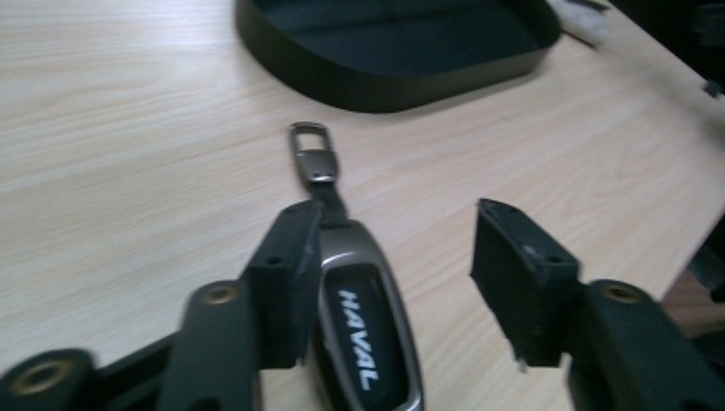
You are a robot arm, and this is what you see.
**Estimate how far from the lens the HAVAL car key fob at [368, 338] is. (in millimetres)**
137 millimetres

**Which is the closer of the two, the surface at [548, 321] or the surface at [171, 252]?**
the surface at [548, 321]

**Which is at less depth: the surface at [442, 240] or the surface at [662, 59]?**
the surface at [442, 240]

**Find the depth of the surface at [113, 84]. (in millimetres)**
177 millimetres

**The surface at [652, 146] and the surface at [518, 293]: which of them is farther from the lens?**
the surface at [652, 146]

